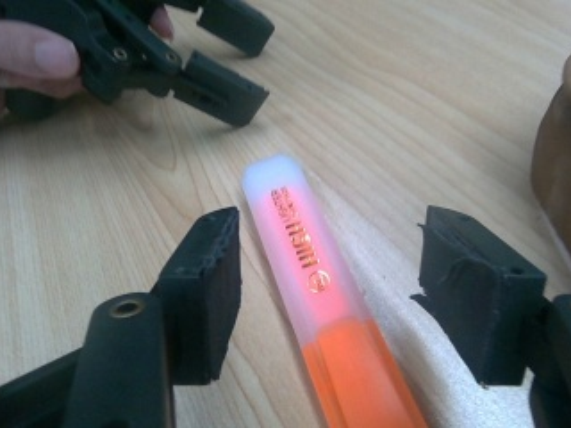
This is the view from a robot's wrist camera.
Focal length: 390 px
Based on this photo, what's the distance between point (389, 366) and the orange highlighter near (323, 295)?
The real-world distance between point (389, 366) and the orange highlighter near (323, 295) is approximately 2.8 cm.
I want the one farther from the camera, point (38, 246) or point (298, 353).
Comparing point (298, 353) and point (38, 246), the more distant object is point (38, 246).
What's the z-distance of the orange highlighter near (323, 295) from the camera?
The camera is separated from the orange highlighter near (323, 295) by 12.2 cm.
